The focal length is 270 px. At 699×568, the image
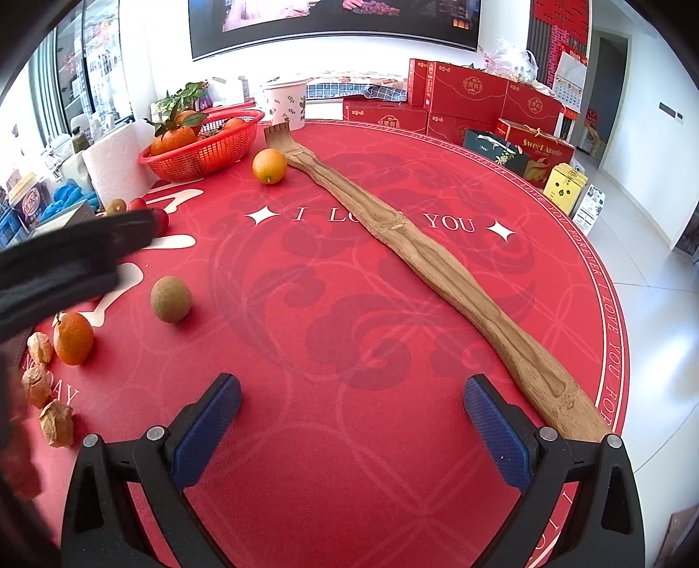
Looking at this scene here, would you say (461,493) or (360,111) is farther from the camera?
(360,111)

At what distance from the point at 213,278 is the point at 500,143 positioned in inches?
50.47

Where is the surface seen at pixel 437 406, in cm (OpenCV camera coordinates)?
(3.8, 4.7, 10.9)

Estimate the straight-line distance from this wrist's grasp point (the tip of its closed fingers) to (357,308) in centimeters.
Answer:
3.4

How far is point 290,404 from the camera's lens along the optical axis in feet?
0.359

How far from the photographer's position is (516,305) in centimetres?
14.3

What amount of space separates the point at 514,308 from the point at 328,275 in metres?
0.115

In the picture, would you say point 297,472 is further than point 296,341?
No

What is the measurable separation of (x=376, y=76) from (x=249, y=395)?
169.7 centimetres

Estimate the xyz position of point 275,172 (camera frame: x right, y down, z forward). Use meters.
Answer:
(-0.068, -0.113, 0.215)

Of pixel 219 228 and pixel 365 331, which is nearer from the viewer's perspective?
pixel 365 331

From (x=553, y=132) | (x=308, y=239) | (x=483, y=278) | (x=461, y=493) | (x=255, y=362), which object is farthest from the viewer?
(x=553, y=132)

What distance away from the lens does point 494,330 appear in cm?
12.3

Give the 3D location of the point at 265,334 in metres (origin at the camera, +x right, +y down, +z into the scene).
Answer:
(-0.044, 0.018, 0.132)

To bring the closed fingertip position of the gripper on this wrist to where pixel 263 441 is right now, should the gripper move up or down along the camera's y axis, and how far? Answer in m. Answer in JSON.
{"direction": "down", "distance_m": 0.024}

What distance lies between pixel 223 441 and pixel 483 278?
0.170 meters

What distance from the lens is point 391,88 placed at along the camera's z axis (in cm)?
114.9

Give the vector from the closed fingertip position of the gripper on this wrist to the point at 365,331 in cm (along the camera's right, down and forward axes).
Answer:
(0.6, -2.1, 0.4)

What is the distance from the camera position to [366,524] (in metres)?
0.077

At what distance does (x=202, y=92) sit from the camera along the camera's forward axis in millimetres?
1212

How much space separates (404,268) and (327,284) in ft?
0.158

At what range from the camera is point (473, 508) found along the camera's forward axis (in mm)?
78

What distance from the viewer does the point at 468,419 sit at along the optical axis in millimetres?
104

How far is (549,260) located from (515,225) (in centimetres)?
4.5

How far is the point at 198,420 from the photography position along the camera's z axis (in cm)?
7.3

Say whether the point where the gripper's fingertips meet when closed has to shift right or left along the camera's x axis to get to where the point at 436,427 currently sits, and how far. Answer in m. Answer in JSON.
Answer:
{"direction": "right", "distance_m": 0.035}

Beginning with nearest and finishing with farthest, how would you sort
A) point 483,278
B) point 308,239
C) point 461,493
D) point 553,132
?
point 461,493 < point 483,278 < point 308,239 < point 553,132
